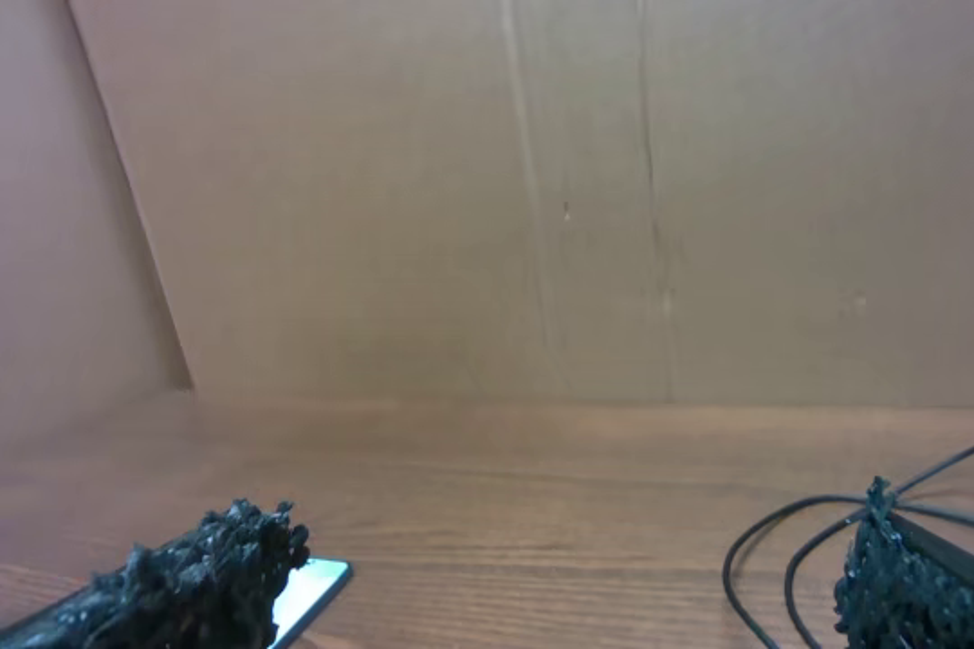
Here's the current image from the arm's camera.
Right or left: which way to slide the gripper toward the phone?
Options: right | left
left
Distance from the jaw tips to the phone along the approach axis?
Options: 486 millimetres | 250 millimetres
250 millimetres
